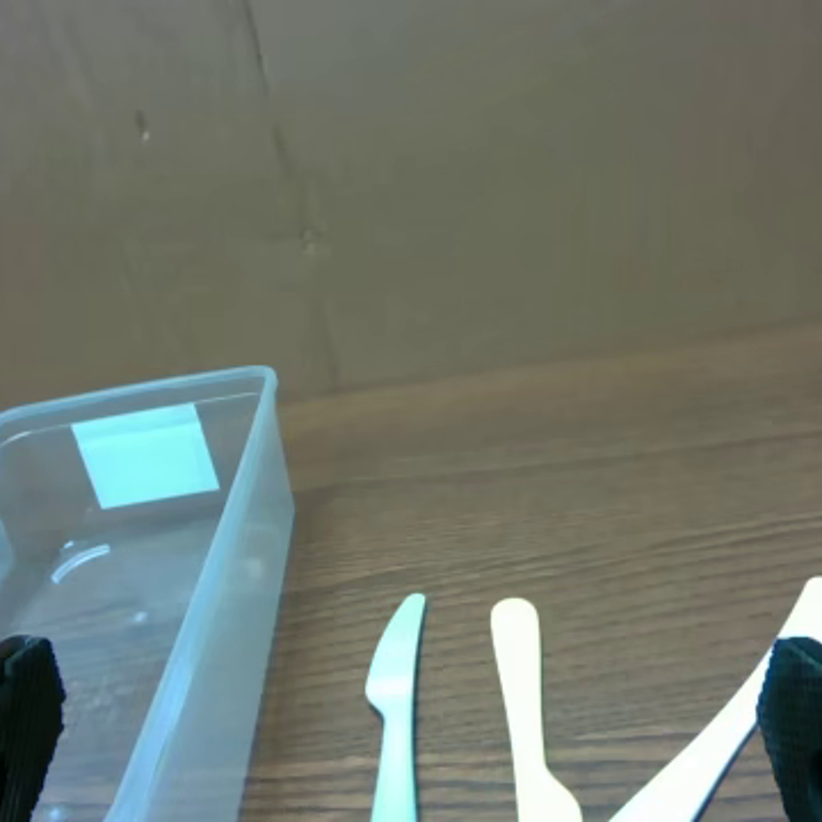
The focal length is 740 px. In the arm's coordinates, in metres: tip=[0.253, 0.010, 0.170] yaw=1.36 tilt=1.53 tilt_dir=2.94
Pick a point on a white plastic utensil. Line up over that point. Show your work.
White plastic utensil: at (521, 615)
Going straight down, the gripper lands: below the picture
Error right in the picture ≈ 0.025 m
Error up in the picture ≈ 0.210 m
Picture right, in the arm's axes = (cos(yaw), sin(yaw)) = (cos(1.36), sin(1.36)) = (0.209, 0.978)
Picture up, in the arm's axes = (-sin(yaw), cos(yaw)) = (-0.978, 0.209)
Move = error right × picture right + error up × picture up = 0.025 × (0.209, 0.978) + 0.210 × (-0.978, 0.209) = (-0.200, 0.068) m
Goal = tip + move = (0.253, 0.010) + (-0.200, 0.068) = (0.053, 0.078) m
Length of the move = √((-0.200)² + 0.068²) = 0.211 m
Lined up to begin with (within 0.02 m)? 0.211 ≥ 0.02, so no
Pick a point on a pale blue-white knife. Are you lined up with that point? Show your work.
Pale blue-white knife: at (393, 663)
Going straight down, the gripper lands: below the picture
Error right in the picture ≈ -0.038 m
Error up in the picture ≈ 0.189 m
Picture right, in the arm's axes = (cos(yaw), sin(yaw)) = (cos(1.36), sin(1.36)) = (0.209, 0.978)
Picture up, in the arm's axes = (-sin(yaw), cos(yaw)) = (-0.978, 0.209)
Move = error right × picture right + error up × picture up = -0.038 × (0.209, 0.978) + 0.189 × (-0.978, 0.209) = (-0.193, 0.002) m
Goal = tip + move = (0.253, 0.010) + (-0.193, 0.002) = (0.060, 0.012) m
Length of the move = √((-0.193)² + 0.002²) = 0.193 m
Lined up (within 0.02 m)? 0.193 ≥ 0.02, so no
